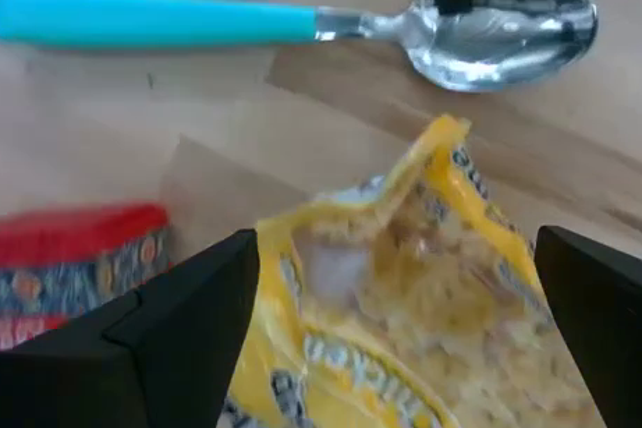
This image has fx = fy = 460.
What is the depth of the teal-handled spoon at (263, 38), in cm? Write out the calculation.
Actual size ≈ 17.3 cm
Opposite edges: (77, 47), (597, 22)
Apparent size = √((597 − 77)² + (47 − 22)²) = 521 px
Distance from the camera = focal length × actual size ÷ apparent size = 460 × 17.3 ÷ 521 = 15.3 cm
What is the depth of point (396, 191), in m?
0.120
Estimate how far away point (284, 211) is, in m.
0.164
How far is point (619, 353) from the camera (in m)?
0.085
